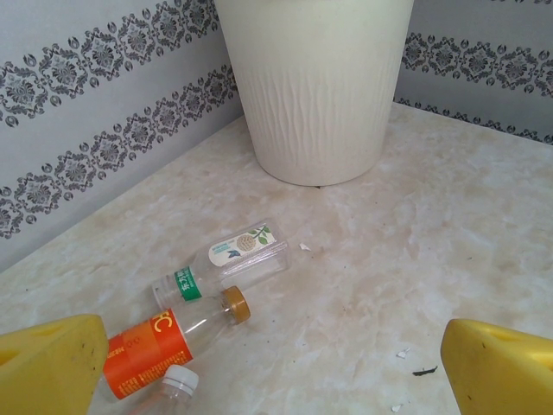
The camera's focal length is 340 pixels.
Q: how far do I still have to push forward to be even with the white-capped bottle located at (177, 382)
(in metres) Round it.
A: 0.14
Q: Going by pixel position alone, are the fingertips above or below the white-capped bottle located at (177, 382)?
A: Above.
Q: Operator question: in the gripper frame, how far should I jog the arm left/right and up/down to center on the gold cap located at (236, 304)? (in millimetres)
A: left 39, down 177
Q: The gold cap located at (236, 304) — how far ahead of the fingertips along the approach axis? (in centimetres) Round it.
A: 21
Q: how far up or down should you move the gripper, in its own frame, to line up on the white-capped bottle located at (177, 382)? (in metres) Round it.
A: down 0.20
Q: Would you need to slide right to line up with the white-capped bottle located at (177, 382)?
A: No.
